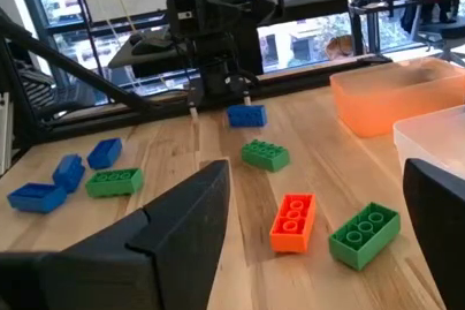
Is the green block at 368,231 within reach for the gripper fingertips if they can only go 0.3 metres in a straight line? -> Yep
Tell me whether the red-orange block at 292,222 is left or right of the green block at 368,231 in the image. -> Left
